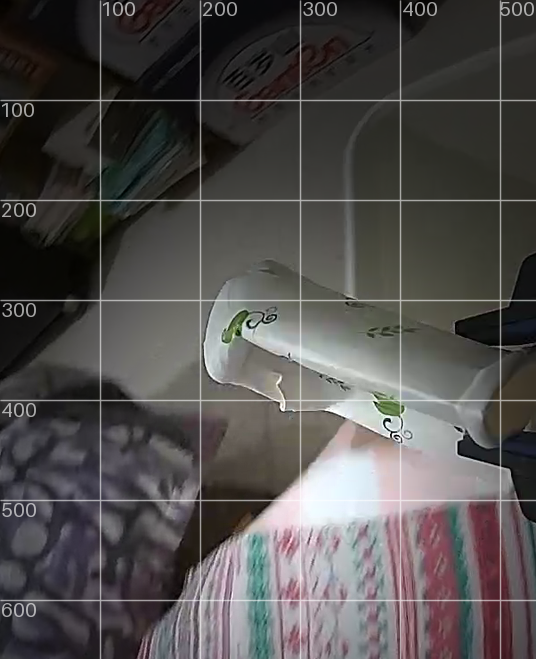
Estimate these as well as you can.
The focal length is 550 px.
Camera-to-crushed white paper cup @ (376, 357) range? It's about 10.8 centimetres away.
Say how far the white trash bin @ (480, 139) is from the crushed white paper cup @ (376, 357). Somewhere around 31.9 centimetres.
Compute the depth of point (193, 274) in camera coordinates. Point (193, 274) sits about 96.1 centimetres away.
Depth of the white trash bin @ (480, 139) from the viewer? It's 36.0 centimetres away.
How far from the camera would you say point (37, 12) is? 65.6 centimetres, roughly.
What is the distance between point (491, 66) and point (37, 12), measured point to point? I'd say 67.3 centimetres.
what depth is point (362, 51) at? I'd estimate 76.1 centimetres.
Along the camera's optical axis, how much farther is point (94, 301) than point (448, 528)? About 101.7 centimetres.
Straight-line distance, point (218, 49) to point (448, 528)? roughly 75.4 centimetres
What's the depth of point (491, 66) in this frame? The camera is 29.3 centimetres from point (491, 66).
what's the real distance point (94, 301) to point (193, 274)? Roughly 40.0 centimetres in a straight line.
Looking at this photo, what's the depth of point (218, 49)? It's about 75.4 centimetres away.
